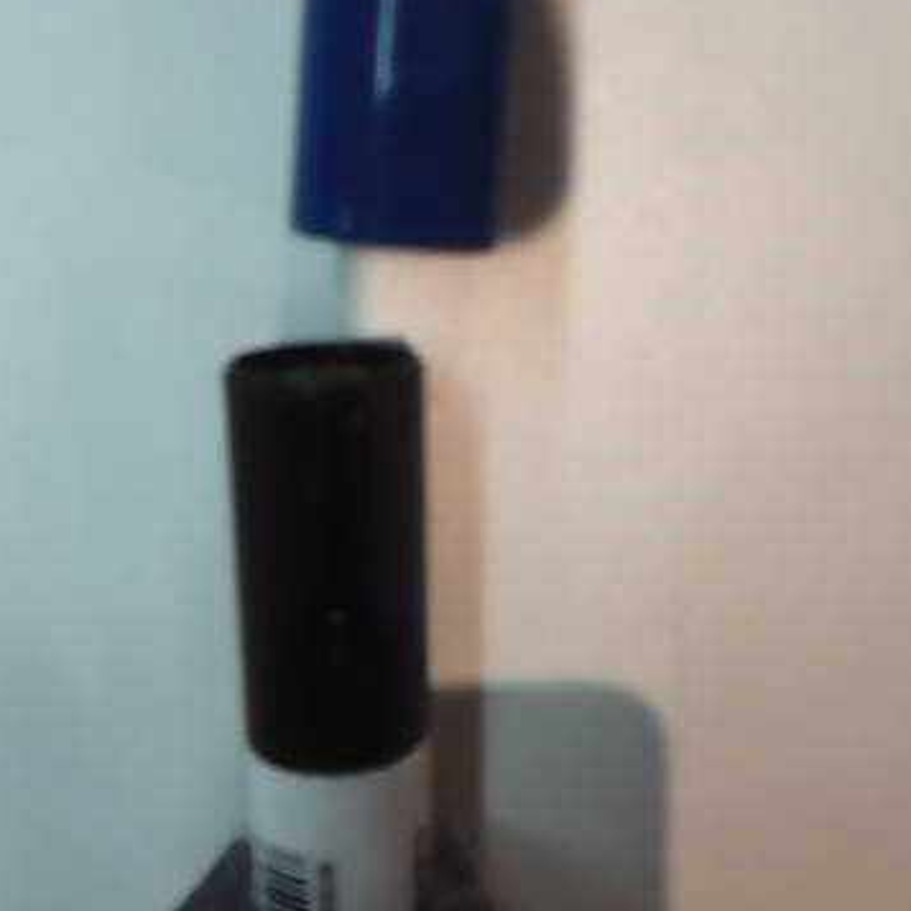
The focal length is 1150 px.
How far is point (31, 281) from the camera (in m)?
0.092
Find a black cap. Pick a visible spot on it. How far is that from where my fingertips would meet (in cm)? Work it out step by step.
Where the fingertips would meet: at (347, 888), depth ≈ 9.5 cm
Black cap: at (322, 414), depth ≈ 7.8 cm
Forward = object depth - fingertip depth = 7.8 - 9.5 = -1.7 cm
Right of the fingertips ≈ 0.0 cm
Down from the fingertips ≈ -3.9 cm
Total distance = √(forward² + right² + down²) = √((-1.7)² + 0.0² + (-3.9)²) = 4.3 cm
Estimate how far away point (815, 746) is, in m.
0.107
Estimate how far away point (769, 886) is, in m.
0.110
